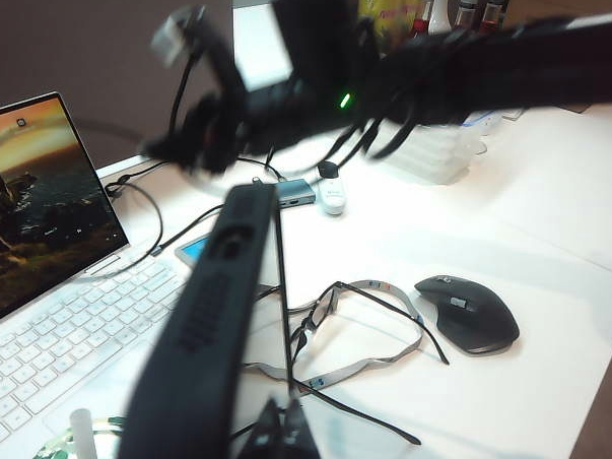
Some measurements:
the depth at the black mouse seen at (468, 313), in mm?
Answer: 502
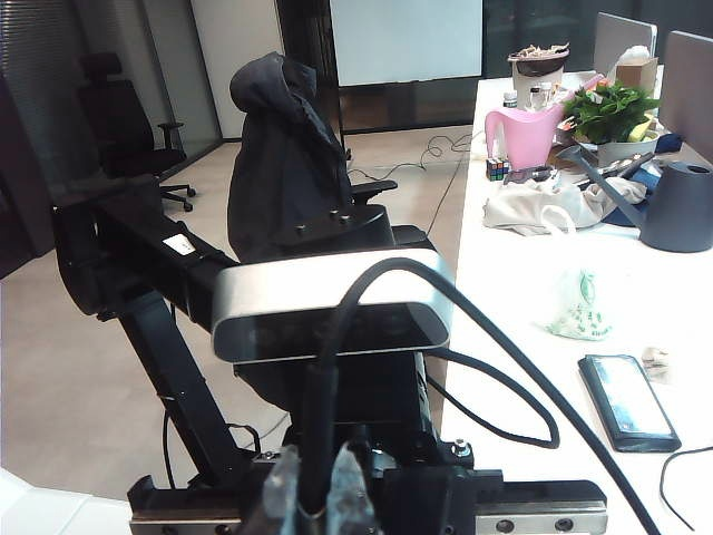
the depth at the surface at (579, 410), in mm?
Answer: 721
